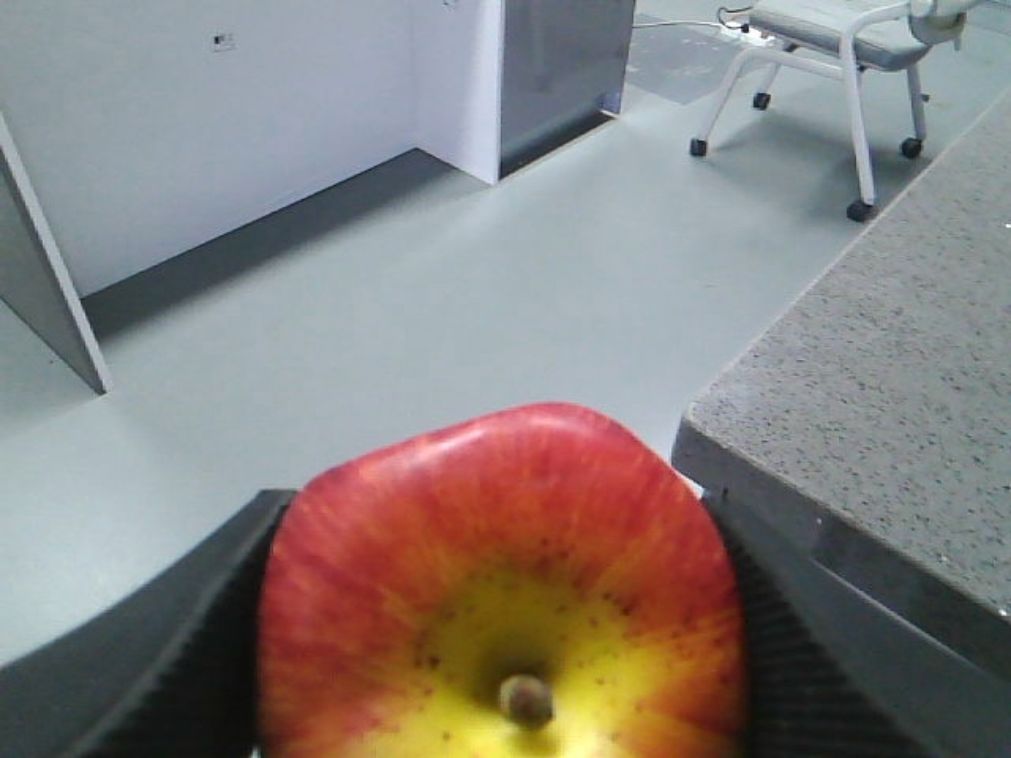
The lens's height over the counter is 29.6 centimetres.
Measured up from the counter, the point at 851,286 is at 0.0 centimetres.
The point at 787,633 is 22.1 centimetres above the counter.
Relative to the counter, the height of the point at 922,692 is 23.1 centimetres.
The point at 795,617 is 22.4 centimetres above the counter.
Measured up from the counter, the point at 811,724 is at 22.1 centimetres.
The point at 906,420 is 0.0 centimetres above the counter.
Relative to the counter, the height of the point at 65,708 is 22.9 centimetres.
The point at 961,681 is 22.8 centimetres above the counter.
